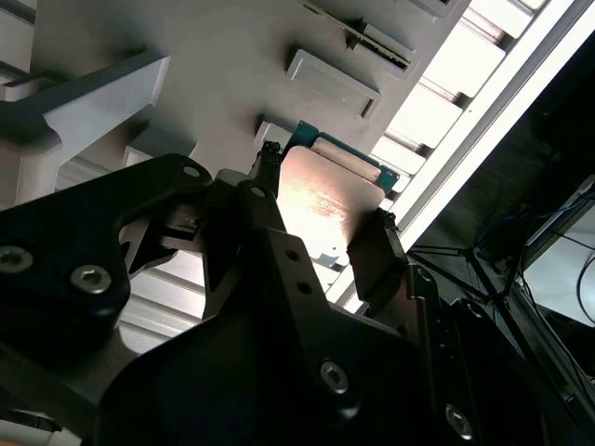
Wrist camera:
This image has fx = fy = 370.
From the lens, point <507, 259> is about 129.9 centimetres away.
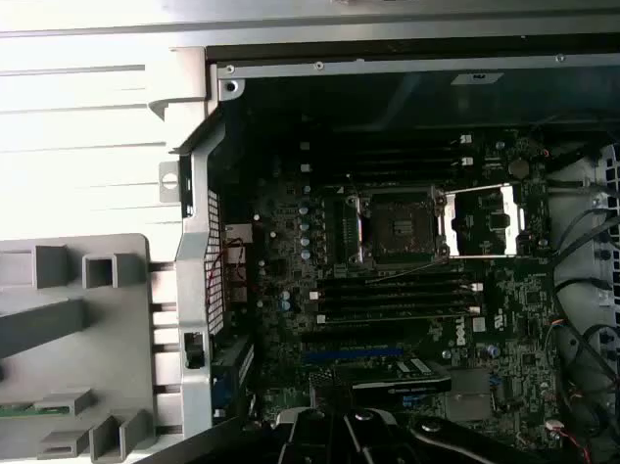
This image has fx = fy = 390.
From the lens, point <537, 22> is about 40.1 centimetres away.
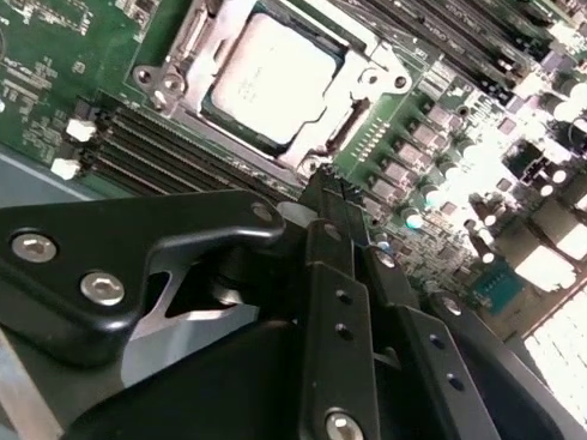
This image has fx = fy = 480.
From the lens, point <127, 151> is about 21.8 centimetres away.
